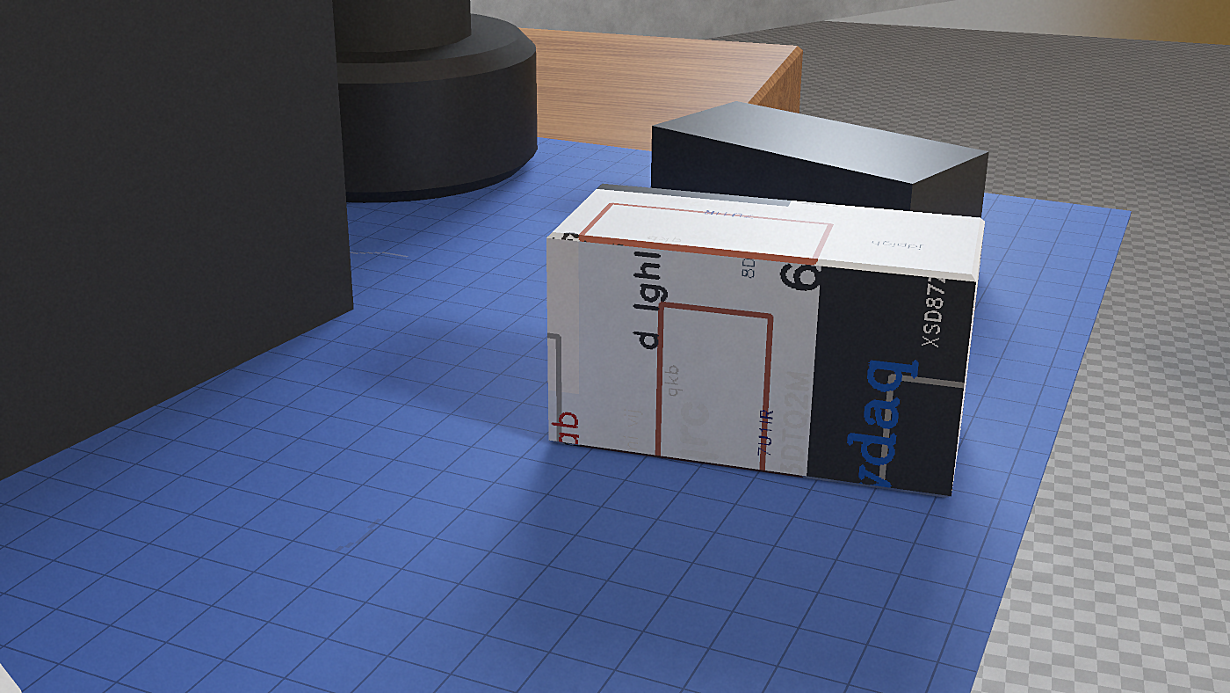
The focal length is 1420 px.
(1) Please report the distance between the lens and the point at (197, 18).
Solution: 9.4 inches
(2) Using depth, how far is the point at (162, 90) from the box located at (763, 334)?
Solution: 4.2 inches
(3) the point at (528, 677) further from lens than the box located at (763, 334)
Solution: no
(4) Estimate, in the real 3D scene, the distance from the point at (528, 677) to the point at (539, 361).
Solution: 3.8 inches
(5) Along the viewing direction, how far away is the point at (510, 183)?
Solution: 14.6 inches
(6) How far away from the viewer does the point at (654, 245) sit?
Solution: 8.5 inches
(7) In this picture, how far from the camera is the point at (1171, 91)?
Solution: 148.3 inches
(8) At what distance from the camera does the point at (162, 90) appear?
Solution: 9.2 inches
